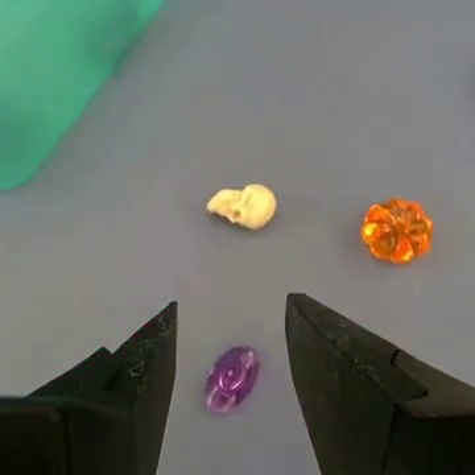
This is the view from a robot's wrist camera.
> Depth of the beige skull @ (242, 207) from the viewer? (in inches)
around 6.2 inches
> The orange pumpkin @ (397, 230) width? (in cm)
around 2.4 centimetres
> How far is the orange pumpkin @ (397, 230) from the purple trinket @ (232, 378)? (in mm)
around 77 millimetres
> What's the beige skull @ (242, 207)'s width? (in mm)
around 14 millimetres
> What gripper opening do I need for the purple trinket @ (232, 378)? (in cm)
around 1.5 centimetres
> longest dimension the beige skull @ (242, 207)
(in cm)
around 2.6 centimetres
